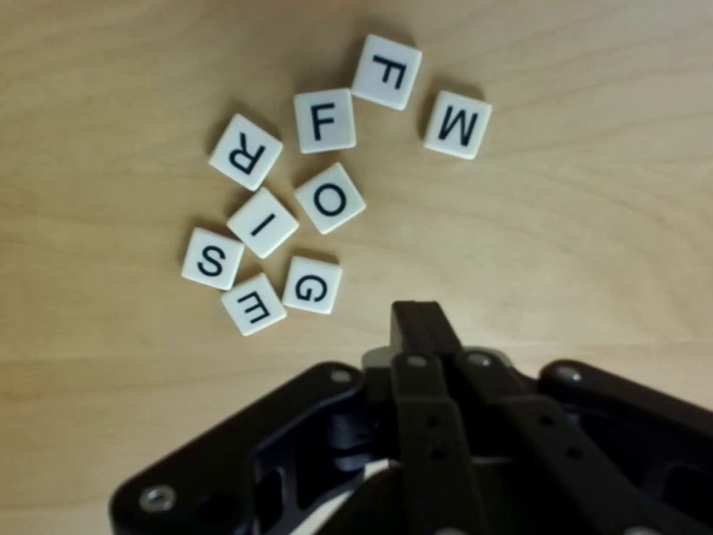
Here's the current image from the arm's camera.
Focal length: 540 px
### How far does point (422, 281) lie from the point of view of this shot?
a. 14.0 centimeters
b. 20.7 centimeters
b

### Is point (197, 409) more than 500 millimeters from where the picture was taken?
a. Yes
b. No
b

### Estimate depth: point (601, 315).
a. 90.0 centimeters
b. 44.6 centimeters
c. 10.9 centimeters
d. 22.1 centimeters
d

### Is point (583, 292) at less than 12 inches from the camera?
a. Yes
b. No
a

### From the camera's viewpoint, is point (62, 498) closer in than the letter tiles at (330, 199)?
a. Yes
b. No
b

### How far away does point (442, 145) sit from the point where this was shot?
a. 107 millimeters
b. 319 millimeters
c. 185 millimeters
c

